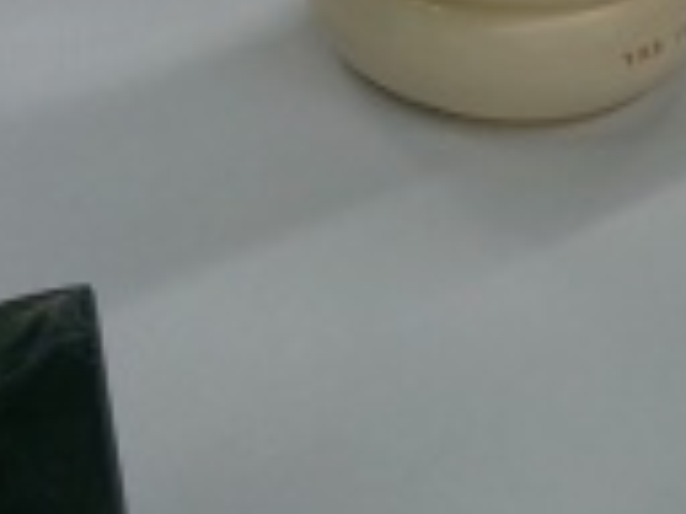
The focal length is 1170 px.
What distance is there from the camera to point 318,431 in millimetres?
217

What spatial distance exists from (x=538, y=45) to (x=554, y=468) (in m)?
0.098

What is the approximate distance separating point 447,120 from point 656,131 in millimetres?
51

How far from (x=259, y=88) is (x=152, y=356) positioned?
0.087 m

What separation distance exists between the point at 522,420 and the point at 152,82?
5.23 inches

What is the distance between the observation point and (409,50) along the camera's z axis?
10.50 inches

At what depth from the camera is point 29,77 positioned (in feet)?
0.976

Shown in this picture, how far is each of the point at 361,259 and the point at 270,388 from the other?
3.8cm

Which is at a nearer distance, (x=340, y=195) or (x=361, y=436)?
(x=361, y=436)

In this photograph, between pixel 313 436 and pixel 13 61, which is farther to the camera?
pixel 13 61

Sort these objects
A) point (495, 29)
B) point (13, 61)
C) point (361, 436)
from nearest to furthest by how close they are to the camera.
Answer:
point (361, 436) → point (495, 29) → point (13, 61)

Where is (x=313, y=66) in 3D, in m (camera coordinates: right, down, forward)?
(-0.006, -0.048, 0.299)

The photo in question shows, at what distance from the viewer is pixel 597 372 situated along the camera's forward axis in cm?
22.3

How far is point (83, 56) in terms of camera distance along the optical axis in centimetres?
30.5

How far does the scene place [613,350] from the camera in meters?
0.227

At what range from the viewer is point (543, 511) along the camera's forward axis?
202 mm

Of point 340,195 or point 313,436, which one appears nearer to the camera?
point 313,436

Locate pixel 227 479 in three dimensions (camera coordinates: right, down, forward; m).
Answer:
(-0.019, 0.039, 0.211)

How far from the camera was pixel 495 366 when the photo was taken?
22.5cm

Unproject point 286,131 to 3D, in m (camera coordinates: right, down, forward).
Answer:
(-0.012, -0.029, 0.280)

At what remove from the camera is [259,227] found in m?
0.257

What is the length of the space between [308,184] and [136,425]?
7.1 cm

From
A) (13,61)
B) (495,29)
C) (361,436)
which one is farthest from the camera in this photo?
(13,61)
